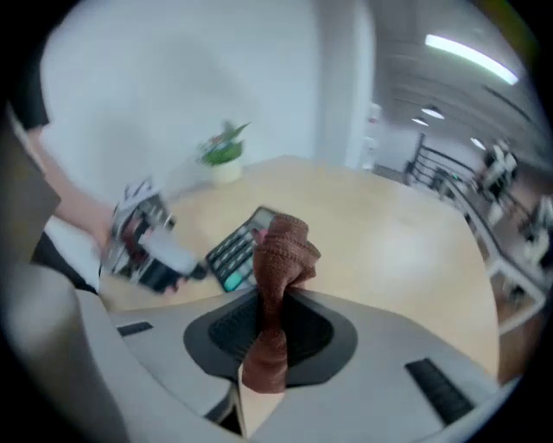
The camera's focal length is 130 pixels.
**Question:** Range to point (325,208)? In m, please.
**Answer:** about 0.311 metres

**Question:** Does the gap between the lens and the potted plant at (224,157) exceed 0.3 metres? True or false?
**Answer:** true

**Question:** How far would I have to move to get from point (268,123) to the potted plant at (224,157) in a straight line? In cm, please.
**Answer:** about 39.2 centimetres

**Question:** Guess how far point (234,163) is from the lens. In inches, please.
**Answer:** about 18.0 inches

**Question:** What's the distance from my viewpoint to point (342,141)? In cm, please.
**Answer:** about 92.9 centimetres

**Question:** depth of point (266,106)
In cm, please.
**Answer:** about 55.9 centimetres

